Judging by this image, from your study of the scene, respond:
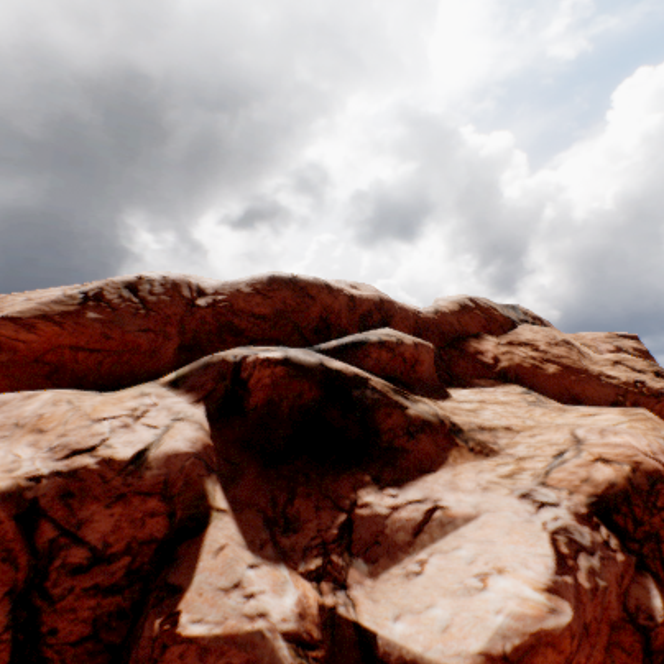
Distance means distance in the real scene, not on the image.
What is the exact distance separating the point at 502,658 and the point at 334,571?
4941 millimetres

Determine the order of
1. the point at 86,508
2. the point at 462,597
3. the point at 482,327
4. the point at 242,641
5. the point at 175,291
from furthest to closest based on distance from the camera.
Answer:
the point at 482,327, the point at 175,291, the point at 86,508, the point at 462,597, the point at 242,641

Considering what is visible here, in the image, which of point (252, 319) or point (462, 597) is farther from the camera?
point (252, 319)

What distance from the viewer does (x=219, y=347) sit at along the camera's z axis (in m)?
25.3

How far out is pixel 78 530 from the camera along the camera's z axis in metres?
14.5

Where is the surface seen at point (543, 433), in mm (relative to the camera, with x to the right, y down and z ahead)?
(8247, 3954, 19688)

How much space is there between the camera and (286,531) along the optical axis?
1538cm

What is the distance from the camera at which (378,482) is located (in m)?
17.5

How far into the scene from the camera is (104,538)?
14525mm

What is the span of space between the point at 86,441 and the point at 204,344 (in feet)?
30.2

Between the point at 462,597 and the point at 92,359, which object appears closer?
the point at 462,597

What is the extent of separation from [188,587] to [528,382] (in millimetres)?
21220

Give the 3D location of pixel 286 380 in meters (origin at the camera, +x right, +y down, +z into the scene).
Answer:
(-1.57, 1.82, 19.70)

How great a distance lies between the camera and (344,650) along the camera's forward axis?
501 inches

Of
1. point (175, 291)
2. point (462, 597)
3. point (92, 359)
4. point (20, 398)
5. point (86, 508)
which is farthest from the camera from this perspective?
point (175, 291)

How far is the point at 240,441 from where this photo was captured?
18.9 metres

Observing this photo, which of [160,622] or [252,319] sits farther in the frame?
[252,319]

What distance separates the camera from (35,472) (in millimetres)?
14928

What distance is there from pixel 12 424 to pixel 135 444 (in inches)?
163

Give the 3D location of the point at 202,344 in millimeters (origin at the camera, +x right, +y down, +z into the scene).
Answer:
(-5838, 608, 25132)

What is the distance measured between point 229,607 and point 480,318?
24091 mm

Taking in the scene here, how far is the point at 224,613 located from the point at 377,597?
156 inches

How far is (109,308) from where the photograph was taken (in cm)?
2451
